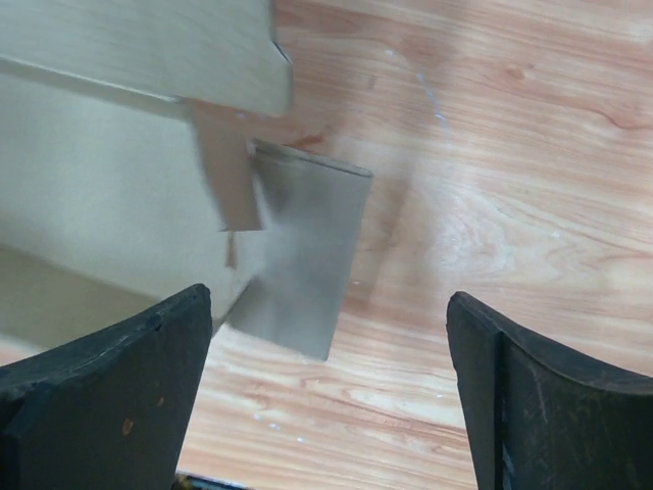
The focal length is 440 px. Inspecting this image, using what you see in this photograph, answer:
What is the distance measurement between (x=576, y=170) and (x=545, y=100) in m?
0.039

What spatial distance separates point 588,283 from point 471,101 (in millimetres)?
113

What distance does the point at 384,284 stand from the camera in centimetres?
23.5

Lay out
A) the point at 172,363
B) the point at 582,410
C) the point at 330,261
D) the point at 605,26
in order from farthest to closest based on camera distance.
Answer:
the point at 605,26 → the point at 330,261 → the point at 172,363 → the point at 582,410

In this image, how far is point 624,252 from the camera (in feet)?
0.722

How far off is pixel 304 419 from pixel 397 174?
0.147 metres

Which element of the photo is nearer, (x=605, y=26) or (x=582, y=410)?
(x=582, y=410)

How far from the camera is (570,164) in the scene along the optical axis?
21.7cm

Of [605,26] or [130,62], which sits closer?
[130,62]

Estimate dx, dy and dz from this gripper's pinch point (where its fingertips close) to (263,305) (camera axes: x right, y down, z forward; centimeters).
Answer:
(-2.8, 1.0, 4.7)

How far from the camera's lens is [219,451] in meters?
0.259

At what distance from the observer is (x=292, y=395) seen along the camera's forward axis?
0.819 ft

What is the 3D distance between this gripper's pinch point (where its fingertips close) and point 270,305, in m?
0.054

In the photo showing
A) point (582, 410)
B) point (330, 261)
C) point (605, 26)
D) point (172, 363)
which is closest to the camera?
point (582, 410)

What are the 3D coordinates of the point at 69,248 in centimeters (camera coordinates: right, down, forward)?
(-12.8, 0.2, 22.4)

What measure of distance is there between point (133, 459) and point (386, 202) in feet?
0.545

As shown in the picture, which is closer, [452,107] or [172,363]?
[172,363]

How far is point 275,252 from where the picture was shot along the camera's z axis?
0.615ft

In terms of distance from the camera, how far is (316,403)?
249 millimetres

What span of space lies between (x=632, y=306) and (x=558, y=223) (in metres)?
0.061

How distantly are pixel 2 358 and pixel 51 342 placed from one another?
4.06 inches

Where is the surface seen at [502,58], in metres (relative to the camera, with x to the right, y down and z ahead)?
(0.088, -0.093, 0.213)

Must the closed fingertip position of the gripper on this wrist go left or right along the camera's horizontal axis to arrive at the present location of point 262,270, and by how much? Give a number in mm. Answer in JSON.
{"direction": "left", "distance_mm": 28}

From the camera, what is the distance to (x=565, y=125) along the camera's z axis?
0.703 ft

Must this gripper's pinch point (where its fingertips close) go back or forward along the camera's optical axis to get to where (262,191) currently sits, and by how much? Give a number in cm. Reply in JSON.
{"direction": "forward", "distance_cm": 3.0}

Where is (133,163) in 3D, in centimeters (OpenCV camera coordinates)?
(-8.7, -3.6, 20.0)

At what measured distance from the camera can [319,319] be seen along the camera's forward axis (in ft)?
0.630
